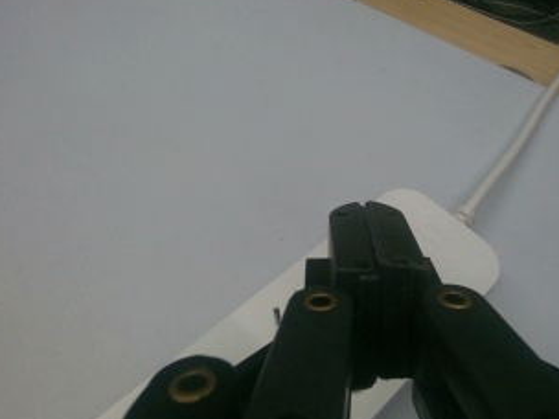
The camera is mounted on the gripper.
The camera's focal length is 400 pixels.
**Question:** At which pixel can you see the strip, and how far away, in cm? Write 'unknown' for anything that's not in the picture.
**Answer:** 445,236, 18 centimetres

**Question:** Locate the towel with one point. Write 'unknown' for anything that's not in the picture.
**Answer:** unknown

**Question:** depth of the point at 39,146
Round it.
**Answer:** Approximately 27 centimetres.

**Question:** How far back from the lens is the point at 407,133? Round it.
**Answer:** I'd say 26 centimetres.

